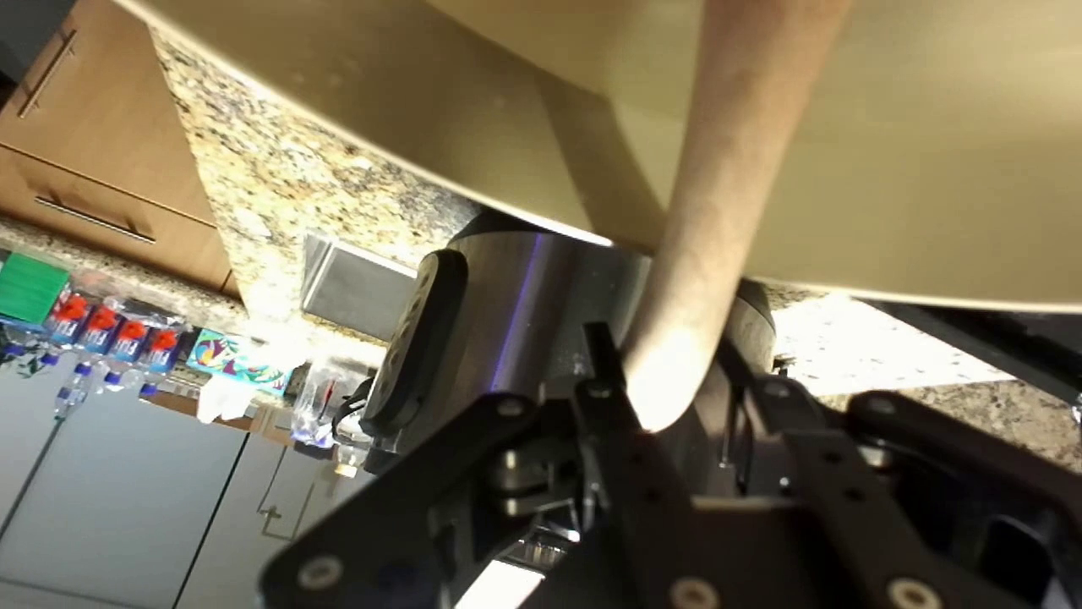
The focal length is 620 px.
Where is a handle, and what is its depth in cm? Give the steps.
Position in the image: (69, 41)
Edge pixels: (23, 117), (76, 34)
Apparent size = √((76 - 23)² + (117 - 34)²) = 98 px
Physical size ≈ 19.3 cm
Depth = focal length · physical size / apparent size = 620 · 19.3 / 98 = 122.1 cm
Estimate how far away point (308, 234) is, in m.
0.61
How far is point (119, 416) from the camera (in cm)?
439.7
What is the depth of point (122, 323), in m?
1.49
